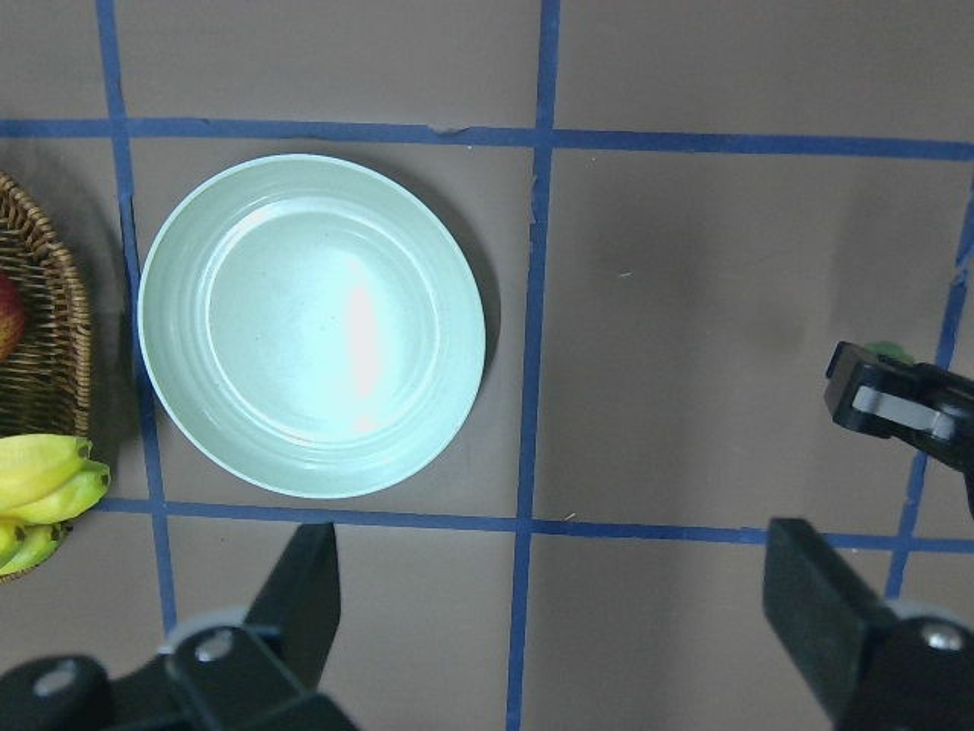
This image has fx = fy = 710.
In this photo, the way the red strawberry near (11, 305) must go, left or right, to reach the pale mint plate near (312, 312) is right.
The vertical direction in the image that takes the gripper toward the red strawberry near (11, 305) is up.
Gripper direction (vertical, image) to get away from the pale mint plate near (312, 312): down.
